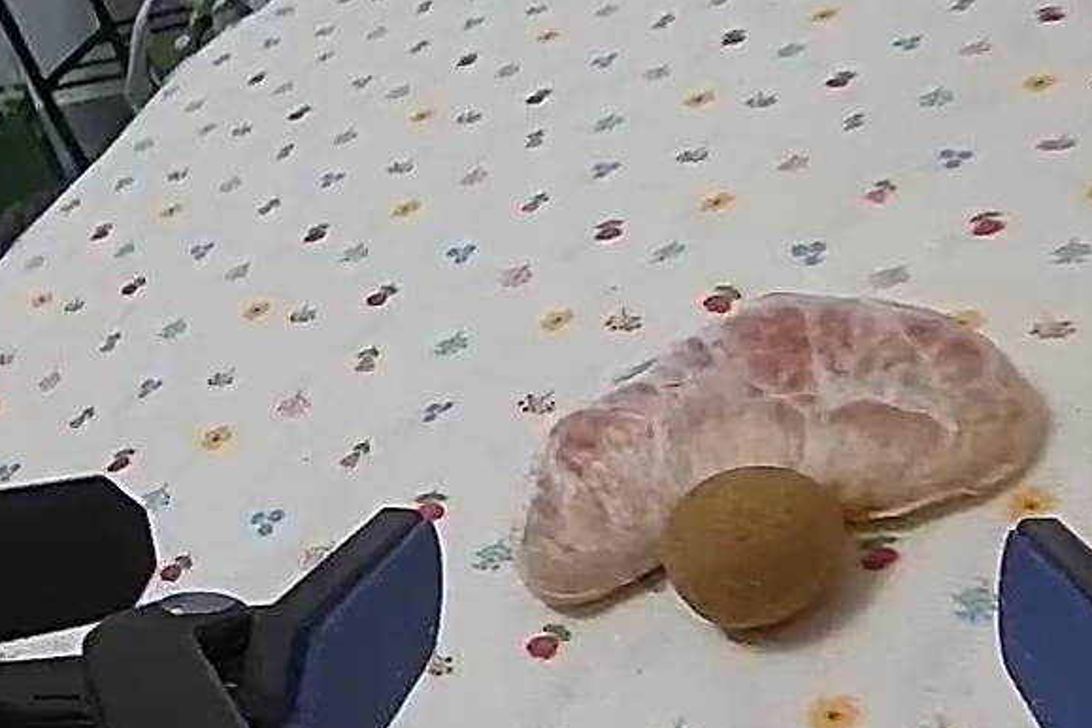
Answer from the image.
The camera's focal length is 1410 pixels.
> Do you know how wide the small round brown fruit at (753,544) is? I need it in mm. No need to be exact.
28 mm
